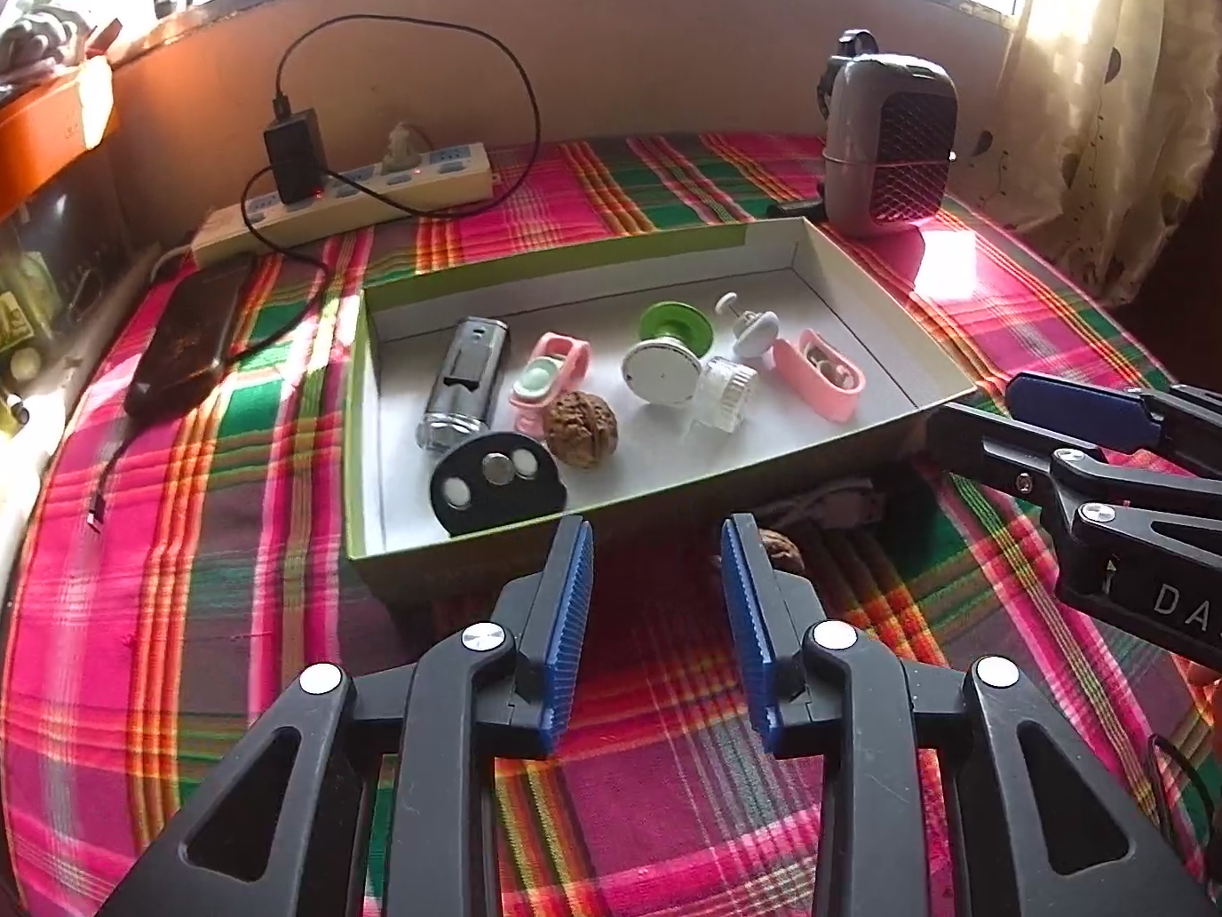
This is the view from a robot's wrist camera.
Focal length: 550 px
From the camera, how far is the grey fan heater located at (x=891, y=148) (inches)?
12.2 inches
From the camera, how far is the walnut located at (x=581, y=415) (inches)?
7.6 inches
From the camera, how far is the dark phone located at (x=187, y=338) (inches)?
9.3 inches
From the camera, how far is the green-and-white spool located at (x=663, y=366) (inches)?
8.5 inches
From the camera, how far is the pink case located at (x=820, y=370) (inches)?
9.3 inches
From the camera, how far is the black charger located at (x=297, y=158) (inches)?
12.5 inches
